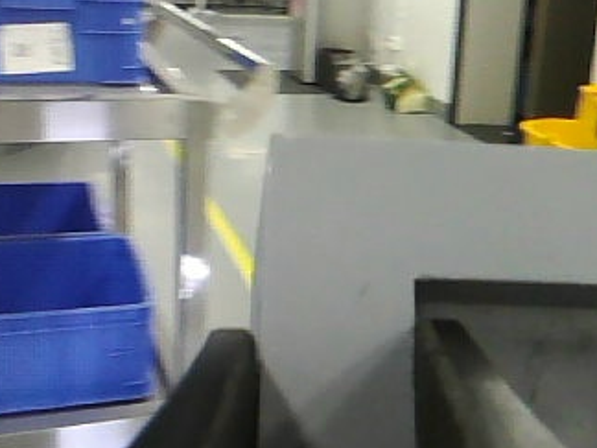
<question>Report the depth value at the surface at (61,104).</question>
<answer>about 1.23 metres</answer>
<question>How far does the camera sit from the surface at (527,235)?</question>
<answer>about 0.13 metres</answer>
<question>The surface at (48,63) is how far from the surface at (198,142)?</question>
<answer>about 0.29 metres</answer>
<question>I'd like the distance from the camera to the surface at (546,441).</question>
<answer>about 0.09 metres</answer>
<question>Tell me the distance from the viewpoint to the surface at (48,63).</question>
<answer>about 1.39 metres</answer>
